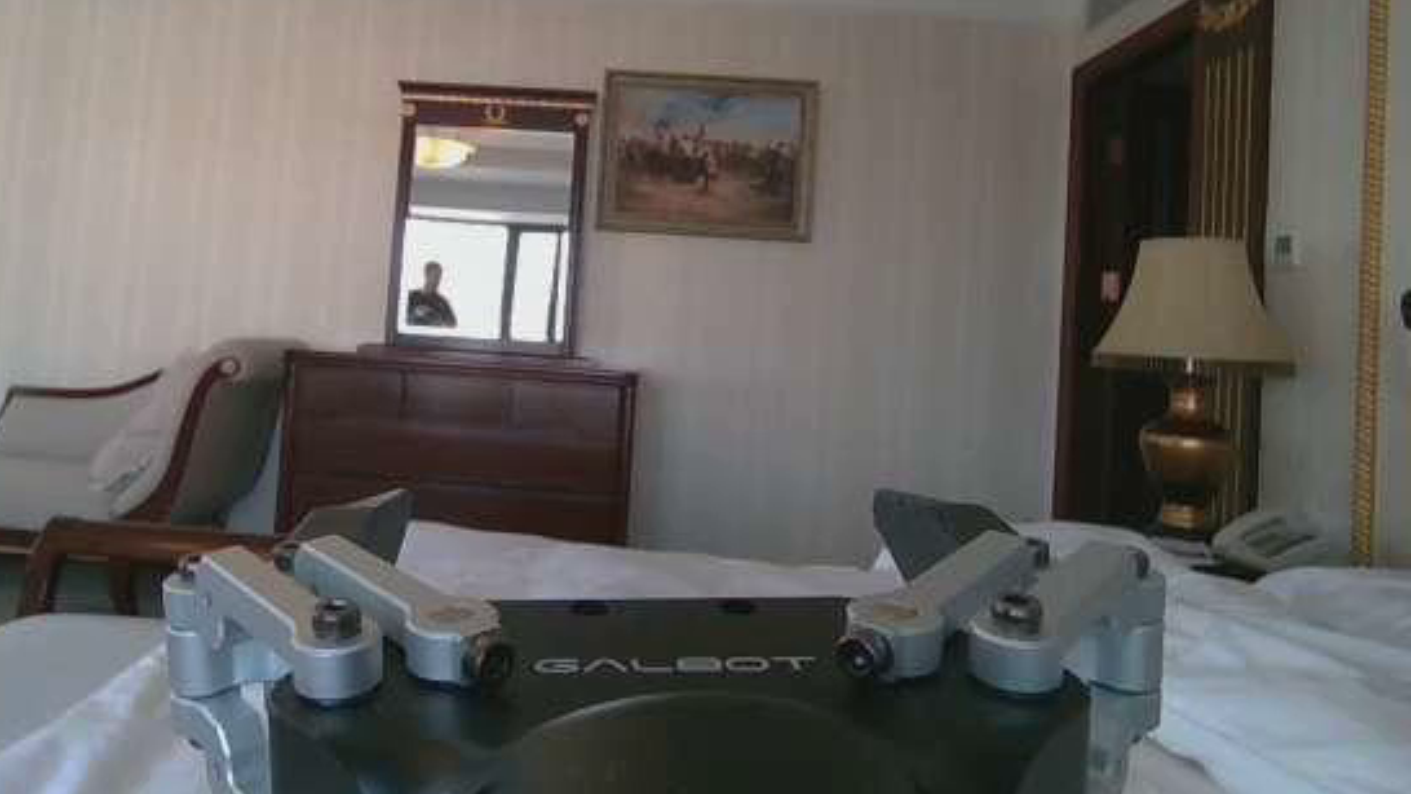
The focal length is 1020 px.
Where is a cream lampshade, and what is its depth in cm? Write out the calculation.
Location: (1190, 321)
Opposite edges: (1148, 466), (1242, 245)
Span in the image = sqrt((1242 - 1148)^2 + (466 - 245)^2) = 240 px
Physical span ≈ 57.7 cm
Depth = focal length * physical span / span in the image = 1020 * 57.7 / 240 = 245.2 cm
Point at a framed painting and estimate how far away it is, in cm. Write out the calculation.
Location: (706, 153)
Opposite edges: (603, 150), (812, 161)
Span in the image = sqrt((812 - 603)^2 + (161 - 150)^2) = 209 px
Physical span ≈ 78.5 cm
Depth = focal length * physical span / span in the image = 1020 * 78.5 / 209 = 383.1 cm
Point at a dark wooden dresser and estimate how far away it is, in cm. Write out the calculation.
Location: (507, 443)
Opposite edges: (286, 436), (629, 450)
Span in the image = sqrt((629 - 286)^2 + (450 - 436)^2) = 343 px
Physical span ≈ 112.9 cm
Depth = focal length * physical span / span in the image = 1020 * 112.9 / 343 = 335.7 cm
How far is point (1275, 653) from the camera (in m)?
1.03
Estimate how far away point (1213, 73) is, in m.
2.82
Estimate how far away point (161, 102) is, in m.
3.92
